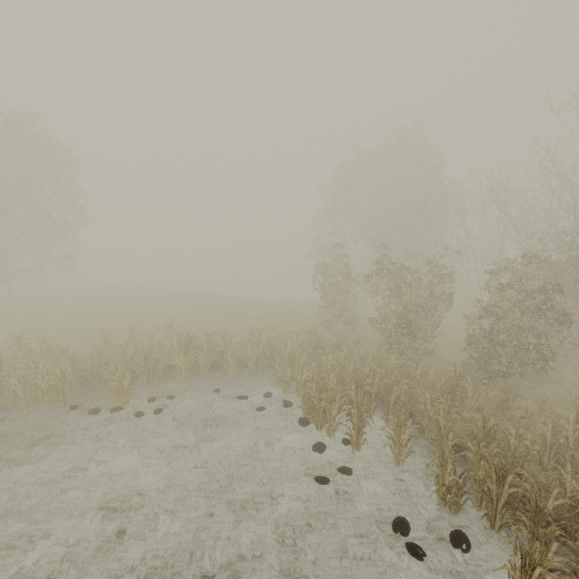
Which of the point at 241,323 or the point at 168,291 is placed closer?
the point at 241,323

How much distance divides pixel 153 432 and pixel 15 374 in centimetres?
541

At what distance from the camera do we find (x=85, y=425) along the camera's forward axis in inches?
384

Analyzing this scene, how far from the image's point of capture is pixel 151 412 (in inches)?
417

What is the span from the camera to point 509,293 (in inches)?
457

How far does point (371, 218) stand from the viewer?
82.6 feet

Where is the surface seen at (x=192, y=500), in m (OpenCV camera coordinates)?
(-2.45, 5.31, 7.28)

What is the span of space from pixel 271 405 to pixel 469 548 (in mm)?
6995

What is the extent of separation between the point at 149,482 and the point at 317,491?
4.47m

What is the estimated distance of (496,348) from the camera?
12.5m

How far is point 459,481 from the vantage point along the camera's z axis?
6.59 meters

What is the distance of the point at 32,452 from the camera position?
8492mm

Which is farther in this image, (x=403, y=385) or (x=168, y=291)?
(x=168, y=291)

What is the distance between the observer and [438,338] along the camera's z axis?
60.7 feet

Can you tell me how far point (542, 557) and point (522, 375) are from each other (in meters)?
10.5

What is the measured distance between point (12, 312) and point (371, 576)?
26515 mm

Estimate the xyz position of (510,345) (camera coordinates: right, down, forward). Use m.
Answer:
(9.09, 2.29, 11.90)

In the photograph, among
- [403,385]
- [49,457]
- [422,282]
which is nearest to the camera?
[49,457]

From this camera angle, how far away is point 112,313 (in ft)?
67.9

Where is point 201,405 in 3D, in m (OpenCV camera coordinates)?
(-3.41, 4.49, 11.18)

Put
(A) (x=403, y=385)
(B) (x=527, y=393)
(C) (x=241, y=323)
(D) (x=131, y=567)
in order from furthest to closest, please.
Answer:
1. (C) (x=241, y=323)
2. (B) (x=527, y=393)
3. (A) (x=403, y=385)
4. (D) (x=131, y=567)

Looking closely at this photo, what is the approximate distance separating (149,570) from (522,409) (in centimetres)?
1269

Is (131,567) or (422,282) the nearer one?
(131,567)
